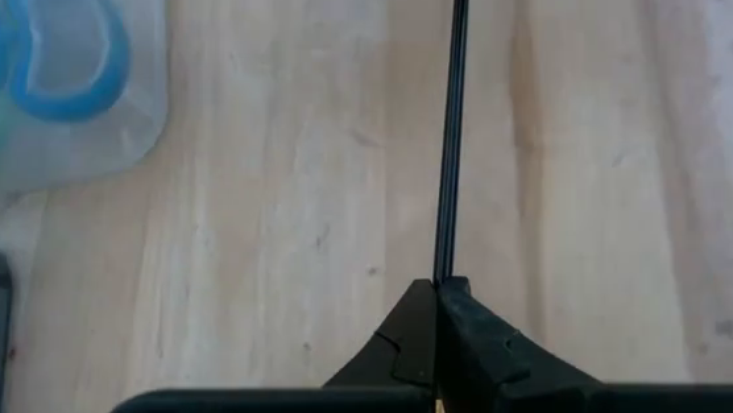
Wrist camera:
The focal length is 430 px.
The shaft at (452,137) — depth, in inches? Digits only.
6.2
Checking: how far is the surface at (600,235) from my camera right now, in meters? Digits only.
0.140
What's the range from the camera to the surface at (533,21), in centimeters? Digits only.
16.5
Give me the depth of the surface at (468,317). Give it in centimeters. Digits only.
8.0
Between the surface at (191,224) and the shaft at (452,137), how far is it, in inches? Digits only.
4.2
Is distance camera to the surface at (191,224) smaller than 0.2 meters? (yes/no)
Yes.
